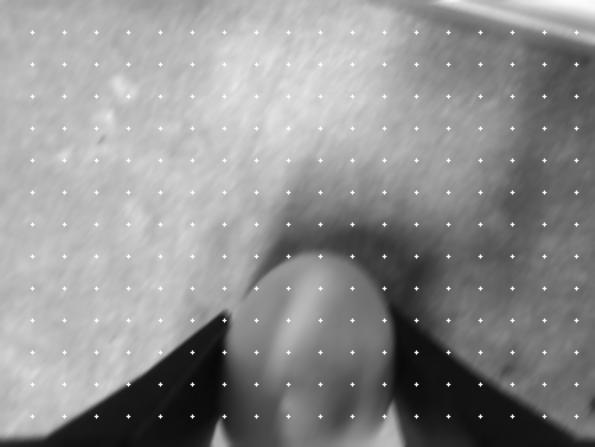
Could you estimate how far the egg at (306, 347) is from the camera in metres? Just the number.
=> 0.086
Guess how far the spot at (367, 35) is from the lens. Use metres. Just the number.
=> 0.128
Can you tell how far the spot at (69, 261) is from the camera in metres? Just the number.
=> 0.143
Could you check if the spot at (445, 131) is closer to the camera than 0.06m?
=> No
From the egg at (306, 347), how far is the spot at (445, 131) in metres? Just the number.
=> 0.076
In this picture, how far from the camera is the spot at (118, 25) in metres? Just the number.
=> 0.143
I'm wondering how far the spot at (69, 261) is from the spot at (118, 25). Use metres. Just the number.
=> 0.081
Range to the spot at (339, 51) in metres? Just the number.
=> 0.130
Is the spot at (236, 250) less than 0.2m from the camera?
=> Yes
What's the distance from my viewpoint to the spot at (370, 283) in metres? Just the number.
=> 0.103
